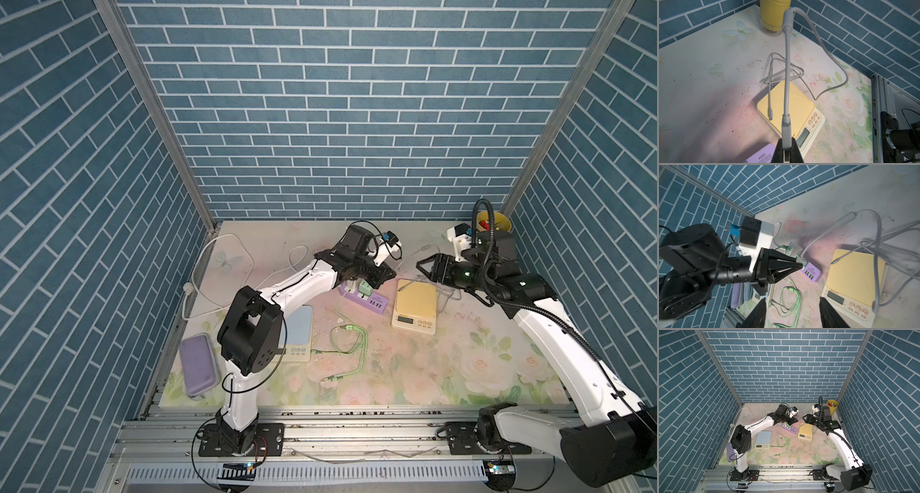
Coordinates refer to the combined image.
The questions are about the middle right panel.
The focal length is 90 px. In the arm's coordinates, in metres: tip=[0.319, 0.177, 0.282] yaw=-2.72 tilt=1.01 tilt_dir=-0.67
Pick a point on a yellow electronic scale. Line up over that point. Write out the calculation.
Yellow electronic scale: at (855, 274)
Spot straight below the gripper: (838, 294)
Error right in the image ≈ 0.053 m
Error up in the image ≈ 0.048 m
Image right, in the arm's axes = (cos(yaw), sin(yaw)) = (cos(-2.72), sin(-2.72)) = (-0.912, -0.409)
Image up, in the arm's axes = (-sin(yaw), cos(yaw)) = (0.409, -0.912)
Move = error right × image right + error up × image up = 0.053 × (-0.912, -0.409) + 0.048 × (0.409, -0.912) = (-0.029, -0.065) m
New position = tip + move = (0.319, 0.177) + (-0.029, -0.065) = (0.290, 0.112) m
Length of the move = √((-0.029)² + (-0.065)²) = 0.071 m
Lined up before moving (within 0.02 m)? 0.071 ≥ 0.02, so no
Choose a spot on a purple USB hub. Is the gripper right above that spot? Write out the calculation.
Purple USB hub: at (812, 272)
Spot straight below the gripper: (838, 294)
Error right in the image ≈ -0.077 m
Error up in the image ≈ 0.066 m
Image right, in the arm's axes = (cos(yaw), sin(yaw)) = (cos(-2.72), sin(-2.72)) = (-0.912, -0.409)
Image up, in the arm's axes = (-sin(yaw), cos(yaw)) = (0.409, -0.912)
Move = error right × image right + error up × image up = -0.077 × (-0.912, -0.409) + 0.066 × (0.409, -0.912) = (0.097, -0.029) m
New position = tip + move = (0.319, 0.177) + (0.097, -0.029) = (0.416, 0.148) m
Length of the move = √(0.097² + (-0.029)²) = 0.101 m
Lined up (within 0.02 m)? 0.101 ≥ 0.02, so no
